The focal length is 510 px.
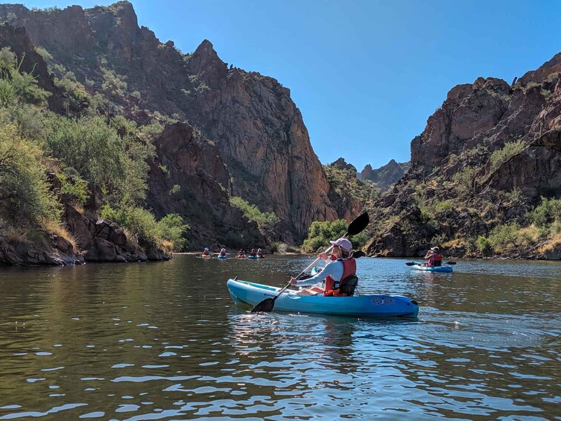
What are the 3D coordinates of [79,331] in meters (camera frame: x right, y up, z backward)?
(-4.40, -2.64, -11.18)

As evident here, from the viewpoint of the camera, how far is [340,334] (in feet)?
38.7

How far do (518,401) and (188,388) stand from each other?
14.7ft

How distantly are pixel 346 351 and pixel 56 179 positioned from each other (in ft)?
116

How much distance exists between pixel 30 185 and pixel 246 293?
21.9 m

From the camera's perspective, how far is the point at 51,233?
3513cm

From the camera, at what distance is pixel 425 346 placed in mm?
10501

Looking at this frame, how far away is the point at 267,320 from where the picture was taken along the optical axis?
45.0 feet

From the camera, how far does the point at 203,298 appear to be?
18317 millimetres

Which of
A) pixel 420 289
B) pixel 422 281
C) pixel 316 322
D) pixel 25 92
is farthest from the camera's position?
pixel 25 92

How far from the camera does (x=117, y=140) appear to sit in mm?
66979

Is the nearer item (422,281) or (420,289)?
(420,289)

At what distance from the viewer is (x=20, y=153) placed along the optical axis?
31.9 metres

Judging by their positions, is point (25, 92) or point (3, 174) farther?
point (25, 92)

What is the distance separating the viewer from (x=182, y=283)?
24.1 metres

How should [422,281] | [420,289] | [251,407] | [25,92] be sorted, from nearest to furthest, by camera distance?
[251,407] → [420,289] → [422,281] → [25,92]

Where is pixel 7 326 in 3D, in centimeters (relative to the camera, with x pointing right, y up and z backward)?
(-610, -260, -1141)

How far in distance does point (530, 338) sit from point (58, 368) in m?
9.59

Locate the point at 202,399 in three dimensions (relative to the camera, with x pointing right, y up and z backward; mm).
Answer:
(-1029, -2479, -6746)

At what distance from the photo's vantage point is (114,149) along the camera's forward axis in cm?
6100

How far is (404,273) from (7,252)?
1044 inches

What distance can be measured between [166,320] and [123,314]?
5.32 feet
